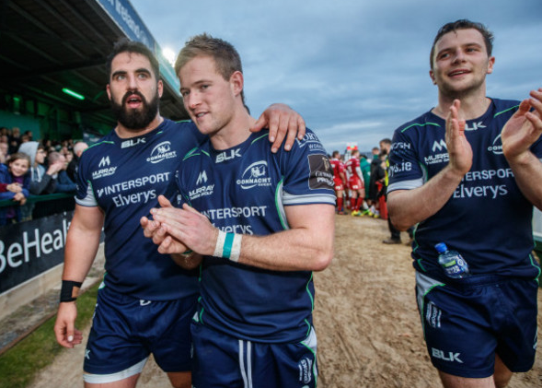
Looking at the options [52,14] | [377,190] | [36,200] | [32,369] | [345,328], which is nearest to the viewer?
[32,369]

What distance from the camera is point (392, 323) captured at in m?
4.13

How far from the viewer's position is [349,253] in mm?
7523

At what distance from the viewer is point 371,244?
27.2 ft

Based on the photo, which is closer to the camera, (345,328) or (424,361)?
(424,361)

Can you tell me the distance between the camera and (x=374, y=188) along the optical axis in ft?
41.0

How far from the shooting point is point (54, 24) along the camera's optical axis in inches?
288

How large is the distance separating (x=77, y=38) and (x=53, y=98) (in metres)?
8.14

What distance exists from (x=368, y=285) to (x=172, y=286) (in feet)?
13.9

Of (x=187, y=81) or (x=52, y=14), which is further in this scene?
(x=52, y=14)

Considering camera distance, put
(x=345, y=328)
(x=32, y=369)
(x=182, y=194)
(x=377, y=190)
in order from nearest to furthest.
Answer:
(x=182, y=194)
(x=32, y=369)
(x=345, y=328)
(x=377, y=190)

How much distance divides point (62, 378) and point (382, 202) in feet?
33.2

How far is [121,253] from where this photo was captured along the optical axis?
2.17 metres

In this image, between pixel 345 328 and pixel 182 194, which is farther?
pixel 345 328

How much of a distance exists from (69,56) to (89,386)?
10.4 meters

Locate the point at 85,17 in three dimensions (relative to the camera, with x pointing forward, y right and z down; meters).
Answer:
(6.94, -4.01, -3.82)

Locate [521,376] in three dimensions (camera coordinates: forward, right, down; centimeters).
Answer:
(301, 242, 176)

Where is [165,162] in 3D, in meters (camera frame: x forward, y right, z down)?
(2.19, -0.72, -0.21)

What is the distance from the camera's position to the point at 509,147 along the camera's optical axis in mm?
1526

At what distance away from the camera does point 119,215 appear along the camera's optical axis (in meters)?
2.19

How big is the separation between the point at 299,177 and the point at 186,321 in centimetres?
129

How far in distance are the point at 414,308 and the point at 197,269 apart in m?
3.69

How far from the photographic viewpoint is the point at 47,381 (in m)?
3.14
